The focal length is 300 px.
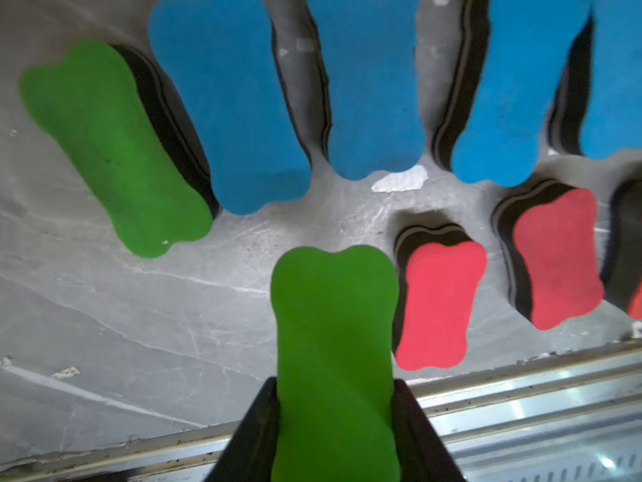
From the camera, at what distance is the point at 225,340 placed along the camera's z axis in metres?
0.170

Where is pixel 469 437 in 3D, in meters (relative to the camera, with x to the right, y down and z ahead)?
(0.106, 0.130, 0.216)

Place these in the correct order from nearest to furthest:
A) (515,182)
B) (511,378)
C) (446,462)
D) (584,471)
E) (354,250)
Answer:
(446,462) → (354,250) → (515,182) → (511,378) → (584,471)

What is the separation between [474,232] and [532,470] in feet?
0.672

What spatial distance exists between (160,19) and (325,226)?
0.096m

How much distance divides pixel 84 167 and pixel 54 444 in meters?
0.181

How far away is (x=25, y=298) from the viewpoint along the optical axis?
0.152 m

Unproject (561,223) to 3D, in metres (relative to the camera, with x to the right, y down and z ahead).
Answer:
(0.111, -0.008, 0.134)

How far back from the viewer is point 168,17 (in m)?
0.094

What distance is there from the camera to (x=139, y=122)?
10.5 cm

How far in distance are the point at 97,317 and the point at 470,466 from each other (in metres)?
0.264

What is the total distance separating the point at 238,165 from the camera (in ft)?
0.370

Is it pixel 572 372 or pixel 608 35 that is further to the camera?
pixel 572 372

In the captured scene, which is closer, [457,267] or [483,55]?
[483,55]

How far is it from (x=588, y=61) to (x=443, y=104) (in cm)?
5.3

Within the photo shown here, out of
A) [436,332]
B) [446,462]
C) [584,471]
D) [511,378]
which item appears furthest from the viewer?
[584,471]

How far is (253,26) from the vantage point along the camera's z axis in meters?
0.095

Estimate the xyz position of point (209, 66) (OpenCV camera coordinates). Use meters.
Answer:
(-0.037, -0.055, 0.099)

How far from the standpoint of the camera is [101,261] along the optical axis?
14.6 centimetres

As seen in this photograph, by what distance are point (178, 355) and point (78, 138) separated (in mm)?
114

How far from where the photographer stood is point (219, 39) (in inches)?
3.80

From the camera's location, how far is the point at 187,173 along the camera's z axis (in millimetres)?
115

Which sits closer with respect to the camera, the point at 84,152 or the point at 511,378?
the point at 84,152
